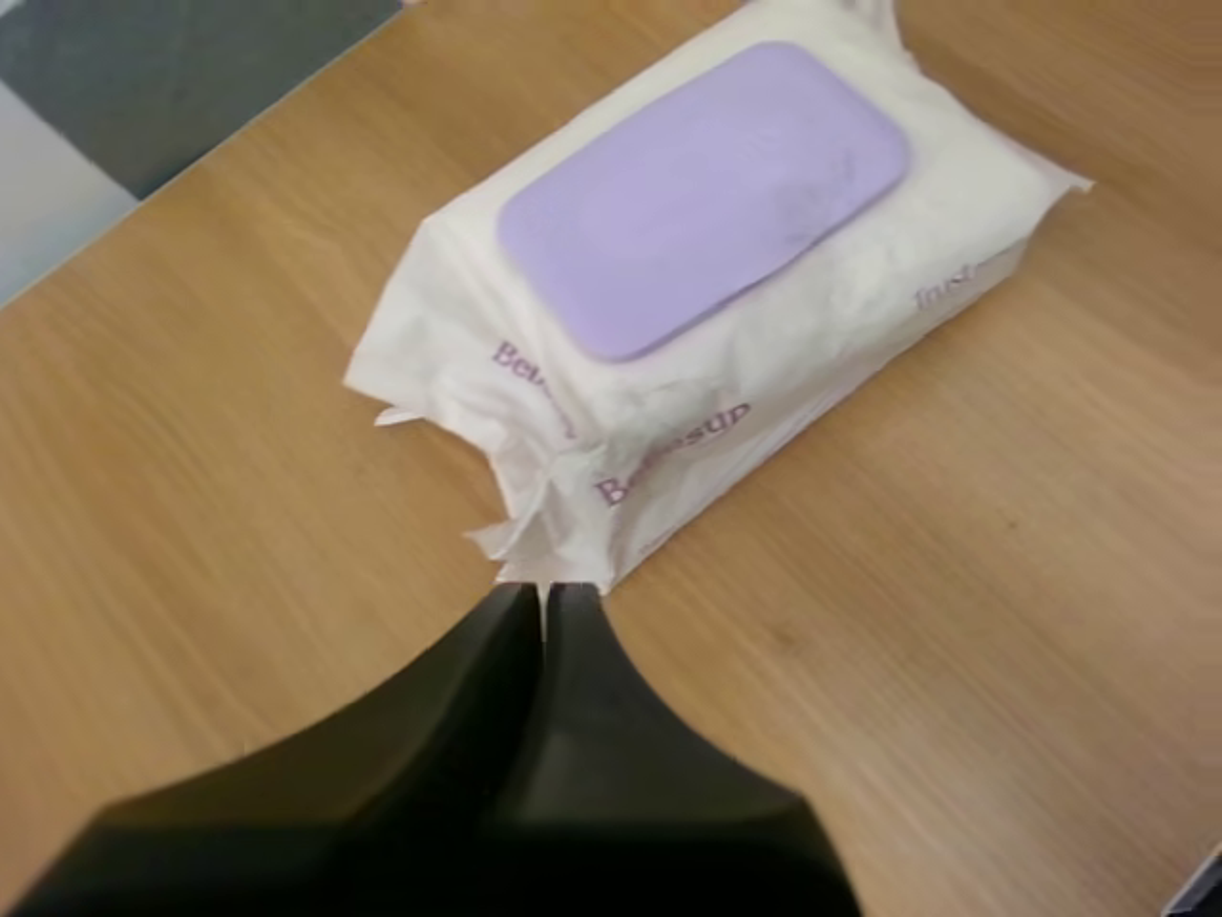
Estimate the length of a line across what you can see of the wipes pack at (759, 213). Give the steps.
Real span ≈ 18.0 cm
Opposite edges: (469, 442), (929, 80)
Span in pixels = √((929 − 469)² + (442 − 80)²) = 585 px
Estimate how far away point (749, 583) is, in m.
0.244
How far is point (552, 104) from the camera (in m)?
0.324
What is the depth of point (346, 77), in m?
0.344
